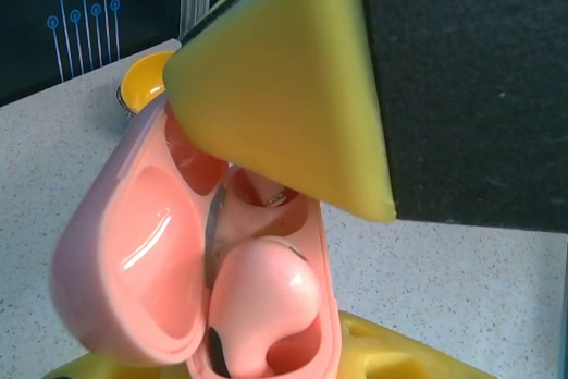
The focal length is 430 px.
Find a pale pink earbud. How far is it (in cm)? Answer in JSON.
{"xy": [266, 293], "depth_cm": 5.3}
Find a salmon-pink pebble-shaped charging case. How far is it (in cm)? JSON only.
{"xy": [130, 293], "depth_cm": 5.1}
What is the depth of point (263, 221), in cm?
7.8
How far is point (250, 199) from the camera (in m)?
0.08
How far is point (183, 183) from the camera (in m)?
0.07
